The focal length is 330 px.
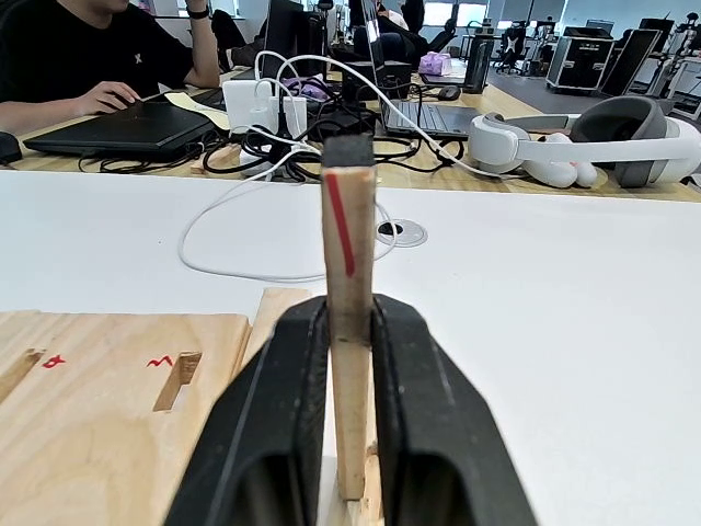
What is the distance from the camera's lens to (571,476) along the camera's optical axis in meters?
0.170

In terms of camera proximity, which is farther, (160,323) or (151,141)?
(151,141)

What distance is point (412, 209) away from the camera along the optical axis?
405 mm

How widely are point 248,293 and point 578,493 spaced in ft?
0.809

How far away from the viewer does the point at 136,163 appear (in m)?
0.536

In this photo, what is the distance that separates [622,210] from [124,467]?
545 millimetres

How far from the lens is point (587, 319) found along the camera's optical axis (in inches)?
10.27

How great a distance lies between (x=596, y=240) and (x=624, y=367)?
18.6cm

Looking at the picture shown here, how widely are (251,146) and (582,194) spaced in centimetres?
48.0

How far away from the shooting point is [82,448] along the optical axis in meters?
0.148

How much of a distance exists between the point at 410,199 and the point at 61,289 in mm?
369

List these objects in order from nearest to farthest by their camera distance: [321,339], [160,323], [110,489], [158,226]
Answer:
[321,339], [110,489], [160,323], [158,226]

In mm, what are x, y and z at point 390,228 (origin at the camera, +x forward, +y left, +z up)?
(366, -45, 61)

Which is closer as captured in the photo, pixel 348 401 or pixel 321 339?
pixel 321 339

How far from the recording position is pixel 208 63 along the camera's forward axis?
1.132 metres

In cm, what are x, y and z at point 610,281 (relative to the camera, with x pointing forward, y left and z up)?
(30.1, -23.6, 0.3)

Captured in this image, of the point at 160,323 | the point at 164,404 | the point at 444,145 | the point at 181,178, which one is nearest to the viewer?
the point at 164,404

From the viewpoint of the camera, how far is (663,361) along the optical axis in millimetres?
230

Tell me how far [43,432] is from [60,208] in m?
0.338

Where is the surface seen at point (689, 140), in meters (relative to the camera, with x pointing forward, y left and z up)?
(0.439, -0.458, 0.193)

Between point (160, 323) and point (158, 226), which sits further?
point (158, 226)

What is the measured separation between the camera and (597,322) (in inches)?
10.15

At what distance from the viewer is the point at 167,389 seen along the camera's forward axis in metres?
0.176
